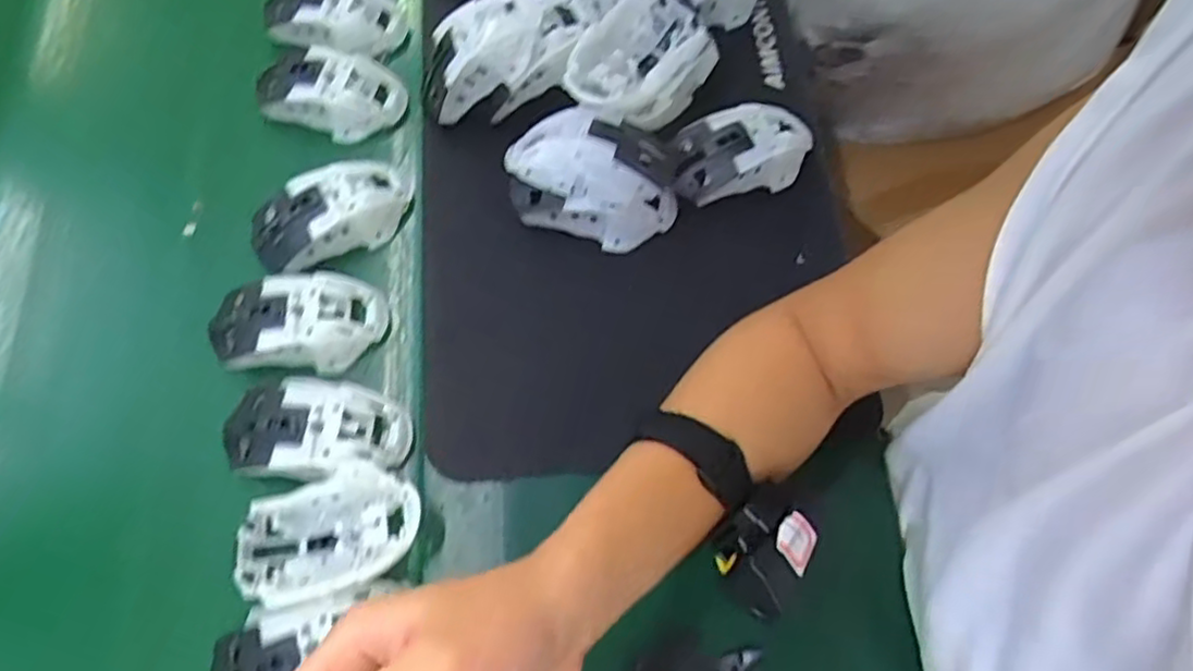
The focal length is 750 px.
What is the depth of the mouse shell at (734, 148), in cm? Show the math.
Opposite edges: (676, 169), (813, 144)
Actual size ≈ 10.3 cm
Apparent size = sqrt((813 - 676)^2 + (169 - 144)^2) = 139 px
Distance from the camera = focal length * actual size / apparent size = 750 * 10.3 / 139 = 55.6 cm
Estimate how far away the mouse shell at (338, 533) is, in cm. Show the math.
Opposite edges: (233, 574), (420, 497)
Actual size ≈ 12.1 cm
Apparent size = sqrt((420 - 233)^2 + (574 - 497)^2) = 202 px
Distance from the camera = focal length * actual size / apparent size = 750 * 12.1 / 202 = 44.9 cm
